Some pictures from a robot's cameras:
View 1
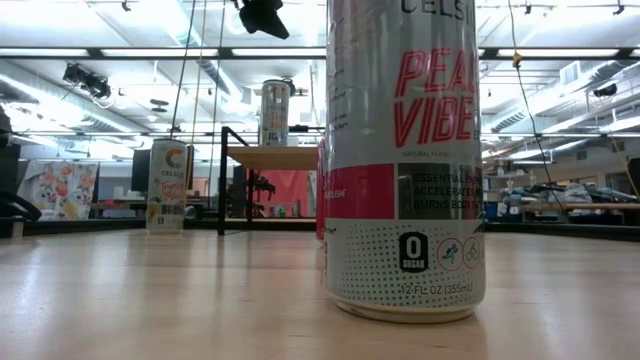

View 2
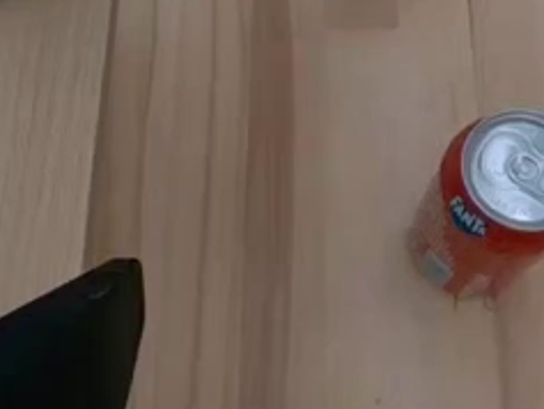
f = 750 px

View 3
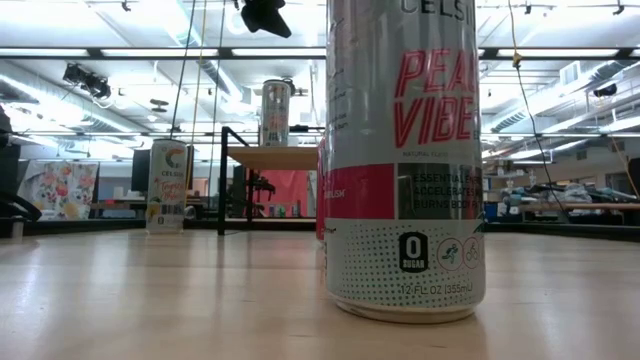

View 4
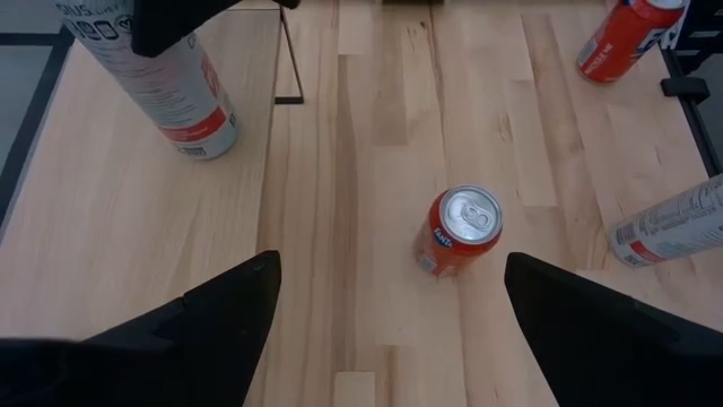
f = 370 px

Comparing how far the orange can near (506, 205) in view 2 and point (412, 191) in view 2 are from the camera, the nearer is the orange can near (506, 205) in view 2.
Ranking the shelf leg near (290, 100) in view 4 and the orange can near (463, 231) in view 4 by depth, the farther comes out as the shelf leg.
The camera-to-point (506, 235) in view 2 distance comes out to 30.6 centimeters.
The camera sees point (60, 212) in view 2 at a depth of 28.4 centimeters.
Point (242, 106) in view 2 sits 45.4 centimeters from the camera.
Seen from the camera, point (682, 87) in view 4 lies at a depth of 50.4 centimeters.
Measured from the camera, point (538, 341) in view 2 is 40.5 centimeters away.
